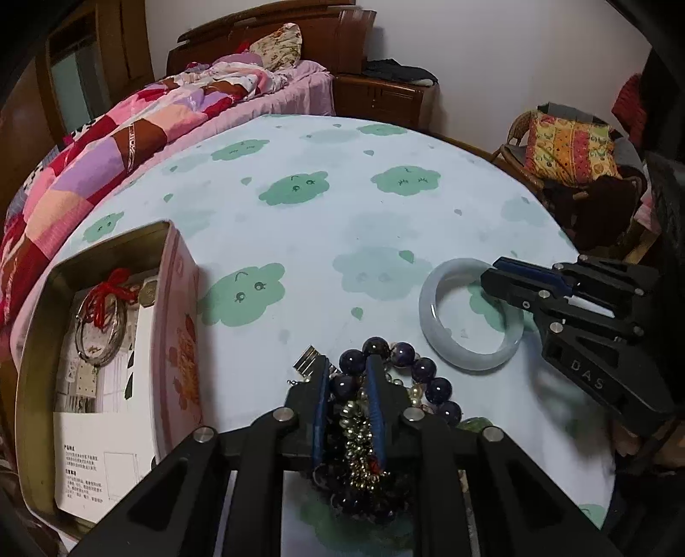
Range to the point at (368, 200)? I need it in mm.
215

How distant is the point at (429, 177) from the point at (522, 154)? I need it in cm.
91.1

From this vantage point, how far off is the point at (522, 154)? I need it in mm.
751

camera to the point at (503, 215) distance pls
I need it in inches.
8.3

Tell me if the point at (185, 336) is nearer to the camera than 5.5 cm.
No

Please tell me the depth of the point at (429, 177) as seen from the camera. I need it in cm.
23.7

